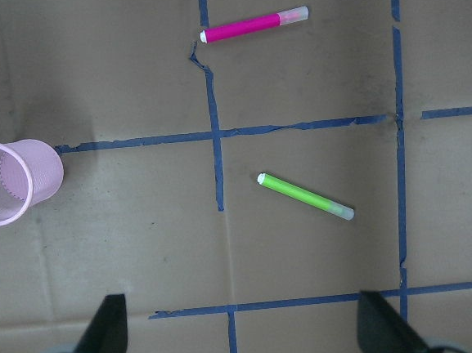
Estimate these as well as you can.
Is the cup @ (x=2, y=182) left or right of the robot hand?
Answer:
left
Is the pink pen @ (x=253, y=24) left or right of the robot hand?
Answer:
right
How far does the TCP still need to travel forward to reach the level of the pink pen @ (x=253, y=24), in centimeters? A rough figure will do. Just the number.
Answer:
32
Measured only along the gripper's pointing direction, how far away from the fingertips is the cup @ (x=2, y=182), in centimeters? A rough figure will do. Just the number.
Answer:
32
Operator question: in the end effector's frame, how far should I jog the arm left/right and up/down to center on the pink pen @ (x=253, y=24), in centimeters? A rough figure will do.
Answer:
right by 4, then up by 20
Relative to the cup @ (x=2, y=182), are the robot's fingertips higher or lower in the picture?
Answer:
lower
